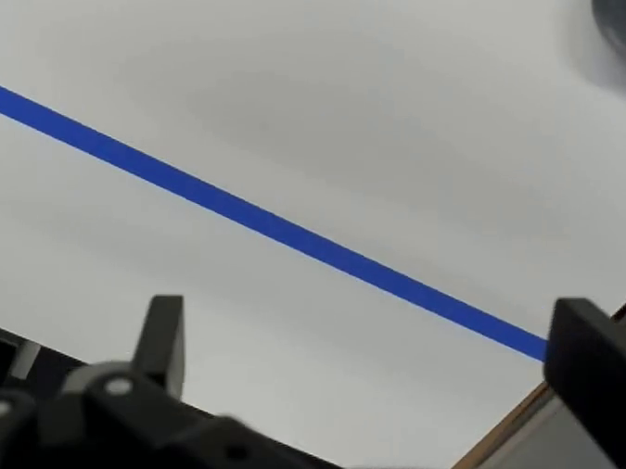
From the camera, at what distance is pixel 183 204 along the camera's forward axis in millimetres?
594

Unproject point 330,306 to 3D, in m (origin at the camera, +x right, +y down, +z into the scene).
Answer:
(0.016, 0.069, 0.656)

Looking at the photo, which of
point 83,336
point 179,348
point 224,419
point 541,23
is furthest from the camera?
point 83,336

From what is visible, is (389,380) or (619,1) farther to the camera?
(389,380)

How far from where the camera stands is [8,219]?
0.597m

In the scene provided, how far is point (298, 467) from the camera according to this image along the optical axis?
88 mm

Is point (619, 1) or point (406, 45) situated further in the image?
point (406, 45)

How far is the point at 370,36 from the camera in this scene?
51.4 centimetres

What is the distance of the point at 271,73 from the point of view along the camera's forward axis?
52.9cm

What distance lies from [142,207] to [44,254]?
113mm

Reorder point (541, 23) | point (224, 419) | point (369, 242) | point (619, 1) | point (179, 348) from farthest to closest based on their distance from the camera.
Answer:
point (369, 242) → point (541, 23) → point (619, 1) → point (179, 348) → point (224, 419)

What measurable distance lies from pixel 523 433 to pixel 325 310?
355 mm

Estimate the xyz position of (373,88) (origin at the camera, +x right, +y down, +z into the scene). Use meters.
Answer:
(0.045, -0.113, 0.536)

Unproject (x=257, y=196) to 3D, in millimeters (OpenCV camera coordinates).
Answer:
(-49, -33, 590)

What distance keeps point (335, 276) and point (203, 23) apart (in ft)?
0.844

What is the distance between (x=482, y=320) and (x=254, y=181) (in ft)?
0.834

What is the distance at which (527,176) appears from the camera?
574 millimetres

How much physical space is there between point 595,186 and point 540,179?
4.4 cm

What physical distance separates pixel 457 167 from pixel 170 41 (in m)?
0.251

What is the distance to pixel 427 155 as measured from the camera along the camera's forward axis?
56.6cm

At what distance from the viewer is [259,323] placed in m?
0.669

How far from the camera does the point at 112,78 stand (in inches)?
20.74

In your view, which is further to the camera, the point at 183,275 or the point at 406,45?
the point at 183,275
